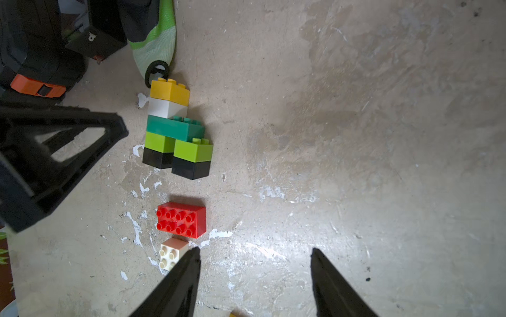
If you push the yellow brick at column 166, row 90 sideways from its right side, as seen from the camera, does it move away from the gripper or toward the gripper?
Away from the gripper
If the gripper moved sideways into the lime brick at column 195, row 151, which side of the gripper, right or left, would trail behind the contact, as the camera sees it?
Right
